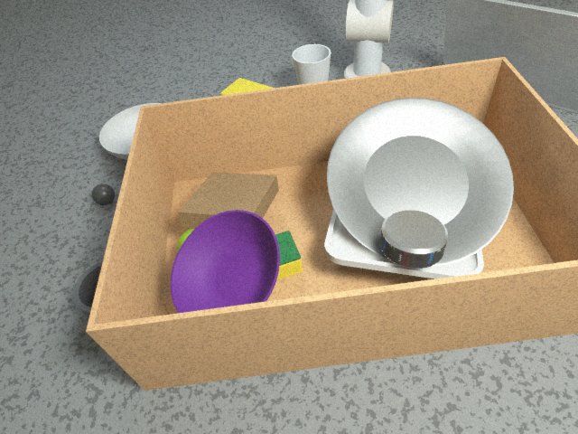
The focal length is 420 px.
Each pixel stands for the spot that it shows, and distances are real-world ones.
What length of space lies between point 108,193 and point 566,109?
90.4cm

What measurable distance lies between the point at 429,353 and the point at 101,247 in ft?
1.798

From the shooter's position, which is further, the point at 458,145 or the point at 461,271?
the point at 458,145

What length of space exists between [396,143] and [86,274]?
509 millimetres

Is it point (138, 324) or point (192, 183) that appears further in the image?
point (192, 183)

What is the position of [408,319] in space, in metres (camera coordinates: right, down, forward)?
(0.134, 0.115, 0.474)

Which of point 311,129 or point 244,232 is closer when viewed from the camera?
point 244,232

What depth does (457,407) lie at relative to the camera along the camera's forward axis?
0.504 m

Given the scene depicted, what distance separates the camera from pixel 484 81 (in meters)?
0.711

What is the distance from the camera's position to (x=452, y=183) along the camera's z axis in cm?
62.5

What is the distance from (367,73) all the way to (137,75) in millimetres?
598

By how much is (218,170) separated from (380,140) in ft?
1.033

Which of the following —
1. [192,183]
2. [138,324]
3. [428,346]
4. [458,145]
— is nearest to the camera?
[138,324]

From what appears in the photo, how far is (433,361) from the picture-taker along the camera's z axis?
0.543m

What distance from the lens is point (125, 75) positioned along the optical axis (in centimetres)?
111.0

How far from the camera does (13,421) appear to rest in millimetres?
542

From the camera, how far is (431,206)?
0.616 m

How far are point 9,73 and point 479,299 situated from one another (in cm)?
131.7

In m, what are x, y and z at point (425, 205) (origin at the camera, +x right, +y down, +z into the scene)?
(0.200, -0.017, 0.617)

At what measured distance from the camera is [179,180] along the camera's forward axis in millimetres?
810

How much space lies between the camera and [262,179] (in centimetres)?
69.1

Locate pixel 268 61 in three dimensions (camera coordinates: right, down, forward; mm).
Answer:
(-52, -399, 1087)

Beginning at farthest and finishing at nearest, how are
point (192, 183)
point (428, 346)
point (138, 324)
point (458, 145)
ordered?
point (192, 183), point (458, 145), point (428, 346), point (138, 324)
